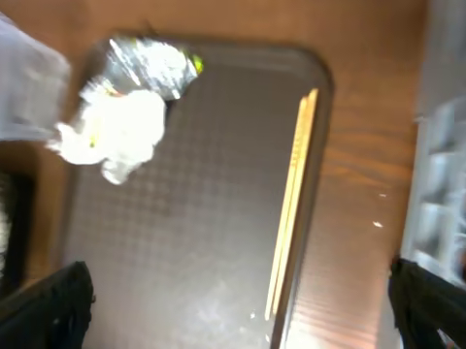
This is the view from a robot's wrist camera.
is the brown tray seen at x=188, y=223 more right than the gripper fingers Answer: No.
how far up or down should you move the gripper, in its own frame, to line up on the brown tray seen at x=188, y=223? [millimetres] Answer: 131 mm down.
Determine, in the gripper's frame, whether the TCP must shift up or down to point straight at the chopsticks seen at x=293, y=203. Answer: Down.
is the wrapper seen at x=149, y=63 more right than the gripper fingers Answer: No.
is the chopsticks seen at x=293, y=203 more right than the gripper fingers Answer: Yes.
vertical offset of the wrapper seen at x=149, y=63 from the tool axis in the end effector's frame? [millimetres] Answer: 38 mm up.
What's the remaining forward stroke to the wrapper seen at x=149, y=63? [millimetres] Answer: About 290 mm.
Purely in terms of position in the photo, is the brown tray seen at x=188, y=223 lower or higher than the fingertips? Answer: Higher.
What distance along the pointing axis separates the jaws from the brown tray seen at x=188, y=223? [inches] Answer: About 9.1 in.
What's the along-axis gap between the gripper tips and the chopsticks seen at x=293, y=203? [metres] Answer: About 0.218 m.
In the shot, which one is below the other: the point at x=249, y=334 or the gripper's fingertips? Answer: The point at x=249, y=334.
